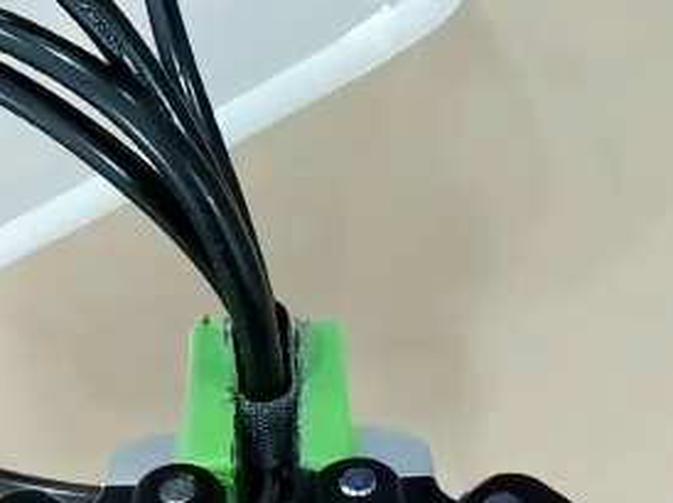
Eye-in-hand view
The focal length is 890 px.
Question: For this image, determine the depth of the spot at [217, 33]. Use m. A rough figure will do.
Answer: 0.39 m

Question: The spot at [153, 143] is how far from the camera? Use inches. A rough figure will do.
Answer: 5 in

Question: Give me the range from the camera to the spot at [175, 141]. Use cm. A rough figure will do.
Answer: 12 cm

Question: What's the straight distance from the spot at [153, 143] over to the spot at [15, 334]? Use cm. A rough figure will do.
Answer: 33 cm

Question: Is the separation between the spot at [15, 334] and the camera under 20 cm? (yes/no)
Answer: no

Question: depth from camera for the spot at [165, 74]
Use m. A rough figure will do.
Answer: 0.13 m

